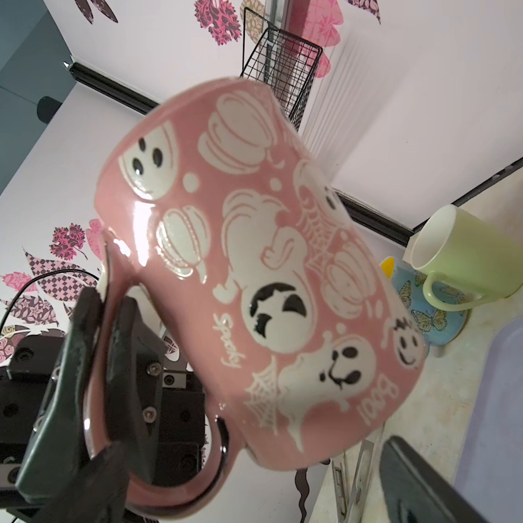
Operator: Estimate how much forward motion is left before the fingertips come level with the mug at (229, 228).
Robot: 26 mm
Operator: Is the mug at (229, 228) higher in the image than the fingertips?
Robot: yes
